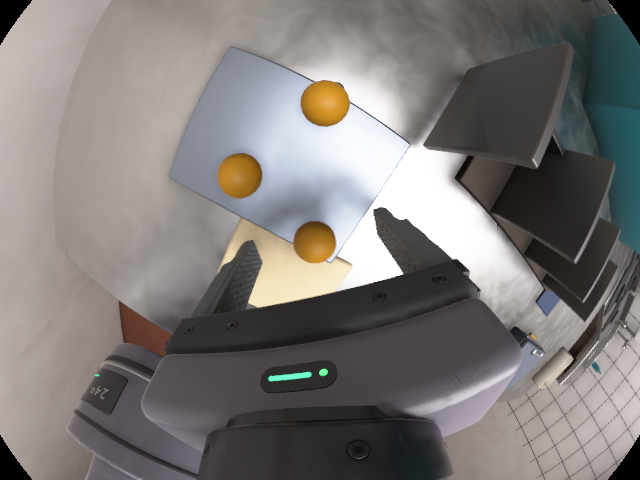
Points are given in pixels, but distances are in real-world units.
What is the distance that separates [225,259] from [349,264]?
125 millimetres

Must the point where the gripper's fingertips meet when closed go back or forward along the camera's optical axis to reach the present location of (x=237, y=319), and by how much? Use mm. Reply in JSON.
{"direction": "back", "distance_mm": 112}

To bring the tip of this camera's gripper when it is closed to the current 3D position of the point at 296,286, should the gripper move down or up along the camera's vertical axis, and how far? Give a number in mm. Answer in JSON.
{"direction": "down", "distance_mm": 50}

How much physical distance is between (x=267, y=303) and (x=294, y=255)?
6.8 centimetres

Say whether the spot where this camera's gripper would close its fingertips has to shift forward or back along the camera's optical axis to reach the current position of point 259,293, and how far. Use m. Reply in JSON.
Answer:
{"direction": "forward", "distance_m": 0.045}

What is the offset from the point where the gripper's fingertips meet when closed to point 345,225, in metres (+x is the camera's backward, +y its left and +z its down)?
(-0.002, -0.025, -0.010)

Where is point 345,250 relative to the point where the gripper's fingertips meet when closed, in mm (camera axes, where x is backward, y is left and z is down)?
(-36, -29, 13)

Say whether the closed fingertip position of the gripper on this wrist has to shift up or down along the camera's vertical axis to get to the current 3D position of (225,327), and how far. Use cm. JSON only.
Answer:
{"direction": "down", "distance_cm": 3.3}

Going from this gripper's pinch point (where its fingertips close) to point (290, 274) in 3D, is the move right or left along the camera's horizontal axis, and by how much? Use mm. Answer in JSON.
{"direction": "left", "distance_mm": 25}

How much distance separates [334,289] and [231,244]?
0.373 ft

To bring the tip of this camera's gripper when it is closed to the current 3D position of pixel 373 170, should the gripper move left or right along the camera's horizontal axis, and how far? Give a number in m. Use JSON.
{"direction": "right", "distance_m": 0.046}

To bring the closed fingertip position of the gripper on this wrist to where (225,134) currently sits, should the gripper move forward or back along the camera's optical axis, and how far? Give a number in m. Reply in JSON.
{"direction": "back", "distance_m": 0.032}

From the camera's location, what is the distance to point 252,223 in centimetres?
19.9

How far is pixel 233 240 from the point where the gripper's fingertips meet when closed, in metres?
0.081

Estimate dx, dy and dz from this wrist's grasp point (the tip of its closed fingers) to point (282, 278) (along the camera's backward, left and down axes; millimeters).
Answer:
(-38, 34, 41)

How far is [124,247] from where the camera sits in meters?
0.212

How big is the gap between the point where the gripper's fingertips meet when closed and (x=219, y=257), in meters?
0.110

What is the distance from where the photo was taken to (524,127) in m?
0.068

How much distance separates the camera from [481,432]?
1.858 meters

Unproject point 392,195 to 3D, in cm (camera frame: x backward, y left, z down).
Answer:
(-20.0, -6.8, -4.1)
